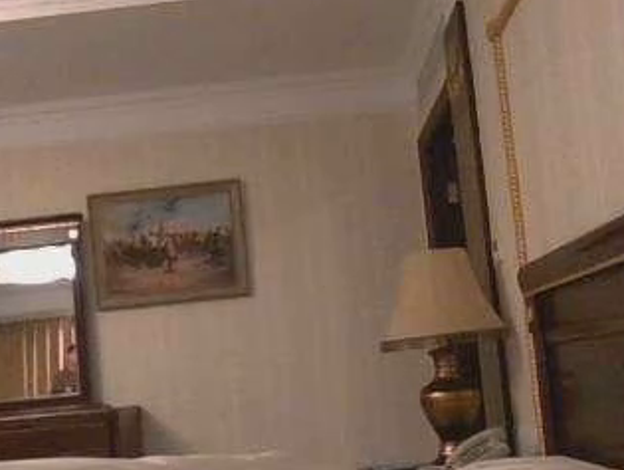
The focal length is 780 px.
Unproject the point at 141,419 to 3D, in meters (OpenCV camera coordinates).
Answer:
(-0.839, 0.905, 3.707)

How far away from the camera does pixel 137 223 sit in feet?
12.719

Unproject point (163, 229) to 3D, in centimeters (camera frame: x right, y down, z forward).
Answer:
(-74.5, -2.7, 387.5)

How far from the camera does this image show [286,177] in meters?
3.939

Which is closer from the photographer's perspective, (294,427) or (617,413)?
(617,413)

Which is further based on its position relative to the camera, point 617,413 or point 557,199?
point 557,199

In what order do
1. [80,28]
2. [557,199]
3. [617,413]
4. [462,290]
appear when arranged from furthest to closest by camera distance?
[80,28], [462,290], [557,199], [617,413]

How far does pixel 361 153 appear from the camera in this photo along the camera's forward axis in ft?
13.013

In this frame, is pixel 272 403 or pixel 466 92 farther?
pixel 272 403

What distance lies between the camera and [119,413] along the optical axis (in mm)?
3320

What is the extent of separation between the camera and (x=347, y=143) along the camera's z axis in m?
3.975

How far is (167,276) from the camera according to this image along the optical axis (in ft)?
12.580

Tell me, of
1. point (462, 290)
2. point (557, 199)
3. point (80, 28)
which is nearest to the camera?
point (557, 199)

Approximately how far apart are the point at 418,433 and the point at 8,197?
236.4 centimetres

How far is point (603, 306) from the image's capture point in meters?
1.674

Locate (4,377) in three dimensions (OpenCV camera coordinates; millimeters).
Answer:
(-1517, 701, 3695)

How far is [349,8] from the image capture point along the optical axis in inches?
133.21

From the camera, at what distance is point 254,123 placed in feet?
13.077

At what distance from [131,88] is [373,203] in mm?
1325

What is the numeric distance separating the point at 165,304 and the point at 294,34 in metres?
1.409

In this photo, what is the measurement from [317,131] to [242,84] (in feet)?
1.477

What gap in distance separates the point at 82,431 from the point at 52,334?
67.1cm

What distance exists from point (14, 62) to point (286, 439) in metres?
2.132
